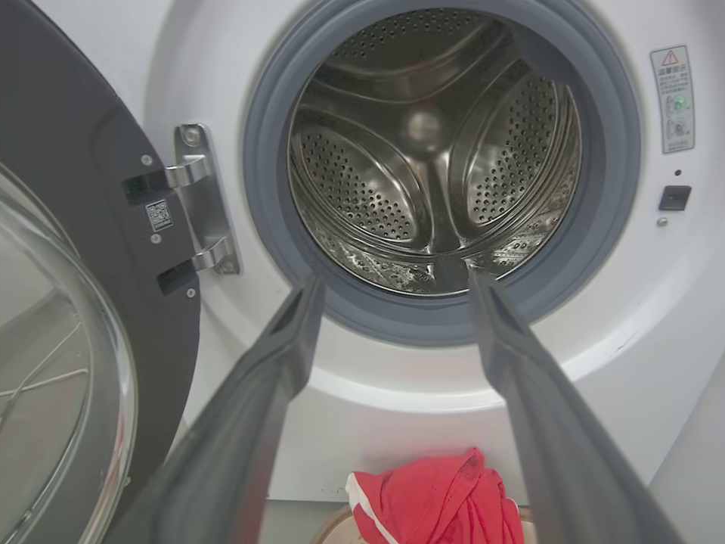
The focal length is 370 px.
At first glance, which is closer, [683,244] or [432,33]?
[683,244]

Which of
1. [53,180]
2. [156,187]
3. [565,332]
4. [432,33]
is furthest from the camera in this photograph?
[432,33]

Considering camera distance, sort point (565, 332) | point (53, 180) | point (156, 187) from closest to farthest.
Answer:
point (53, 180) < point (156, 187) < point (565, 332)

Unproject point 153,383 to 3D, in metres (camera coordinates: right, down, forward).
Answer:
(-0.168, 0.091, 0.320)

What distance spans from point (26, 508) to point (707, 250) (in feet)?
1.837

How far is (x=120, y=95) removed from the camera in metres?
0.301

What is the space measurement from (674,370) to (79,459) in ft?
1.743

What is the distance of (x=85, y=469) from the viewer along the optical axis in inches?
9.85

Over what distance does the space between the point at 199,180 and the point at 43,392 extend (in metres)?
0.187

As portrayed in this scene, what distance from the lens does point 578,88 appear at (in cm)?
28.6

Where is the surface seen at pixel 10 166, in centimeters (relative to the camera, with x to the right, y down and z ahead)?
(-19.3, -5.8, 21.5)

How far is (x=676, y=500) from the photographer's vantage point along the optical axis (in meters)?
0.509

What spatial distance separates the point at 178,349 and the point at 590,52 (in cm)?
40.6

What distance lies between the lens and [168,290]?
1.052ft

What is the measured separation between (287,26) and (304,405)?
38.5 centimetres

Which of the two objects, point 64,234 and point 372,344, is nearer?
point 64,234

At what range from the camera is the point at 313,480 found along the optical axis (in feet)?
1.767

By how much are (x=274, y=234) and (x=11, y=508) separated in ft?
0.866

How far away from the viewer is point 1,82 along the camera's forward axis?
0.203 metres

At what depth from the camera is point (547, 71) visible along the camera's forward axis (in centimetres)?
30.6

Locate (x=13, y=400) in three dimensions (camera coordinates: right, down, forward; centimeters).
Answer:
(-22.3, 8.2, 25.3)

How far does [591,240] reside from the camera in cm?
32.7
